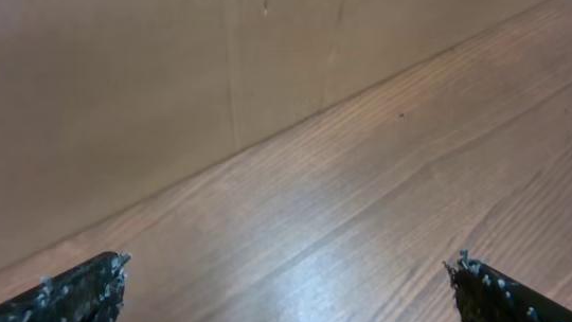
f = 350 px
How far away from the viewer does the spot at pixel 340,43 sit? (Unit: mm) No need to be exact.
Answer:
Somewhere near 427 millimeters.
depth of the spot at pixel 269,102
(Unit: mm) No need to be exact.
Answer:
The spot at pixel 269,102 sits about 441 millimeters away.
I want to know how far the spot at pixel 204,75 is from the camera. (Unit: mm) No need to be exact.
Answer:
341 millimeters or so.
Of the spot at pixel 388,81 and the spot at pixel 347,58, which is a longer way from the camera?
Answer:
The spot at pixel 388,81 is deeper.
